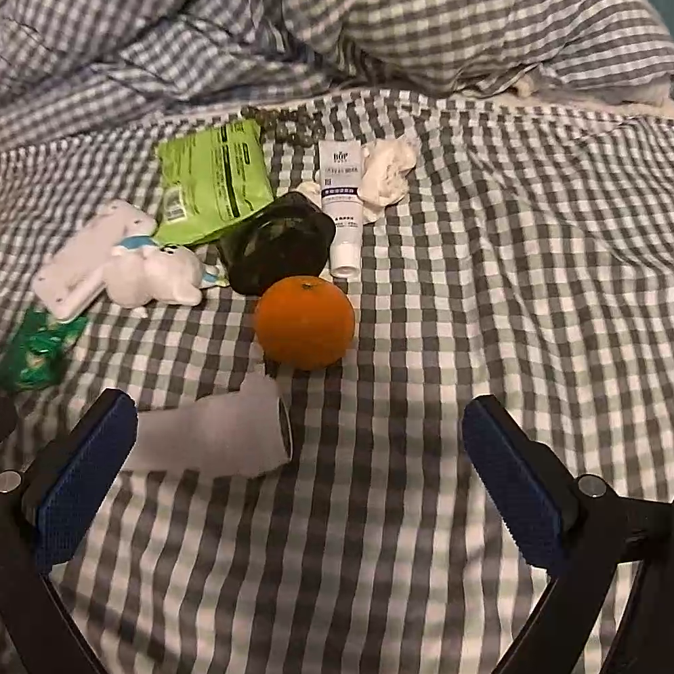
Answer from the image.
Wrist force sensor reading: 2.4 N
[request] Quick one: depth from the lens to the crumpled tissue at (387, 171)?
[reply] 27.6 cm.
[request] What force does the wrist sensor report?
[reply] The wrist sensor reports a force of 2.4 N.
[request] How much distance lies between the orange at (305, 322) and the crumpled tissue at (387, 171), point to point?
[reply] 12.6 cm.
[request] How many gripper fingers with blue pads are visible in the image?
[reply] Two gripper fingers.
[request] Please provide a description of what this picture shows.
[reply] The picture shows an orange, a white cylindrical object, a small white plush toy, a green packet, a white squeeze tube and other small items lying on checkered bedding, with two gripper fingers in the foreground.
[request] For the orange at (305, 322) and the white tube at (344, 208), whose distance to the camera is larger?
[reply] The white tube.
